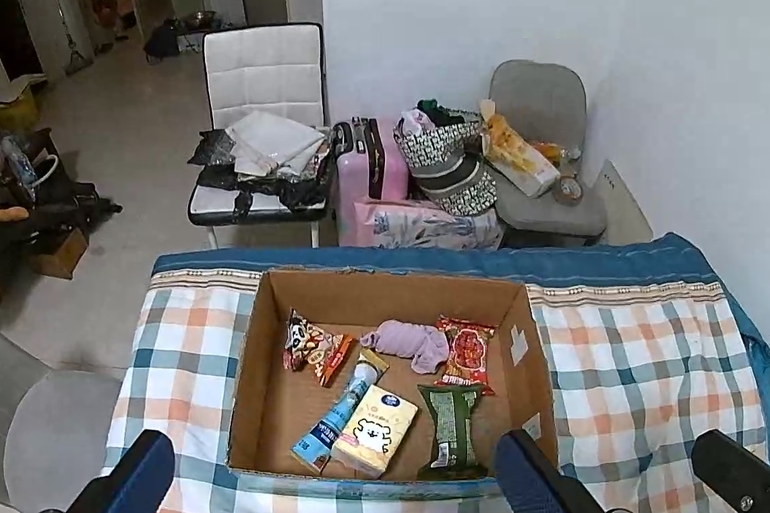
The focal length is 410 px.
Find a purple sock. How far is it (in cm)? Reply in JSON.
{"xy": [405, 342], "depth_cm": 51.7}
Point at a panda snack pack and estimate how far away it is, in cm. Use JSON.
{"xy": [312, 346], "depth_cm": 49.6}
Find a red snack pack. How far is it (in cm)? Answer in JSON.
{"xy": [466, 353], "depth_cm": 51.1}
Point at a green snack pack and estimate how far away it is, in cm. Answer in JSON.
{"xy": [451, 429], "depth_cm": 42.9}
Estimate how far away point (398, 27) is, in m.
1.06
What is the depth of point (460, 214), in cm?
122.6
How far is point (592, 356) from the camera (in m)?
0.53
